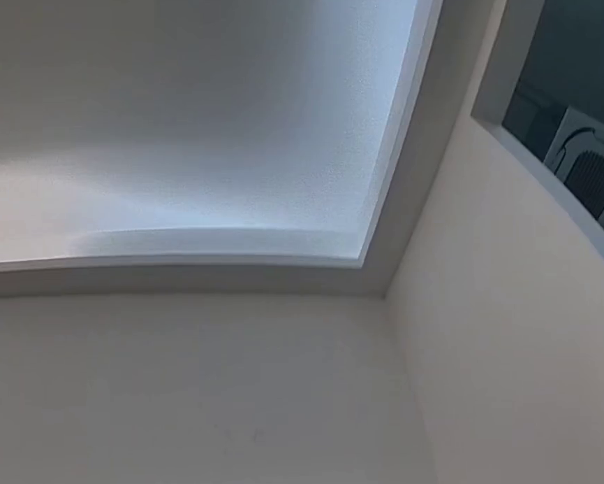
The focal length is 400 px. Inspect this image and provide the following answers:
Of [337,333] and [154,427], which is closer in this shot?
[154,427]

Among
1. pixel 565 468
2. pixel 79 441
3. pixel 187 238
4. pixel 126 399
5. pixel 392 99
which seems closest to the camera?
pixel 565 468

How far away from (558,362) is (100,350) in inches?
53.64

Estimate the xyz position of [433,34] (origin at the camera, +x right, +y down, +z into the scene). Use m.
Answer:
(0.381, -0.613, 1.041)

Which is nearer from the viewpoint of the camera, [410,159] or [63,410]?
[63,410]

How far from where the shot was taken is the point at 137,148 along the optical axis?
1401 mm

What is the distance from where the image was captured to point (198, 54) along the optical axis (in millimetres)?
1244

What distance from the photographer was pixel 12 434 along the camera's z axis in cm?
90.6

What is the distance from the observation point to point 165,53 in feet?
3.996

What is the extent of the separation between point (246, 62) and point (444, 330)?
3.552 feet

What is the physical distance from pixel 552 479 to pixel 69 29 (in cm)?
181.4

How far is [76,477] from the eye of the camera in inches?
33.73

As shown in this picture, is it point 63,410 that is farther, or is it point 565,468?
point 63,410

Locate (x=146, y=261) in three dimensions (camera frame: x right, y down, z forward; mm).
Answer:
(-576, 56, 1407)

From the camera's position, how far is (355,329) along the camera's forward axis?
4.910 feet

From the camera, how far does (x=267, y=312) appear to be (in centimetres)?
148.4

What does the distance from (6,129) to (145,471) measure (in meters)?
1.335

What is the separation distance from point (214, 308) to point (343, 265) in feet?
1.726

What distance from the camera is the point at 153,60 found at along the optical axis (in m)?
1.224

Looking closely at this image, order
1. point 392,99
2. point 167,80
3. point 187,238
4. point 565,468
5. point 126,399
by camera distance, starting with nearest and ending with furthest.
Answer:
point 565,468, point 126,399, point 167,80, point 392,99, point 187,238

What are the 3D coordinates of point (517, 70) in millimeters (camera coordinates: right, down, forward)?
(634, -545, 1038)

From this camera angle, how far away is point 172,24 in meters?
1.163

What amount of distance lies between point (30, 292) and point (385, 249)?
1424 millimetres
